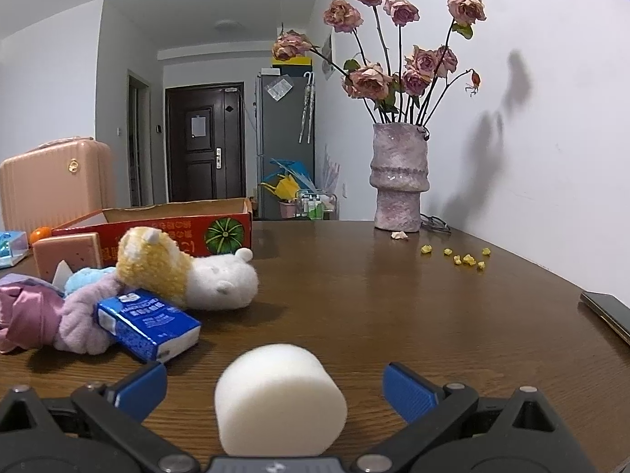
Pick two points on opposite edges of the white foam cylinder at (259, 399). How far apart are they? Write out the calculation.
Actual span ≈ 6.0 cm
Edges: (213, 401), (345, 398)
Span in pixels = √((345 - 213)² + (401 - 398)²) = 132 px
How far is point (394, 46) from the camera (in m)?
0.987
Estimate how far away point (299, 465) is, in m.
0.055
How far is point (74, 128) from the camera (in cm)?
235.7
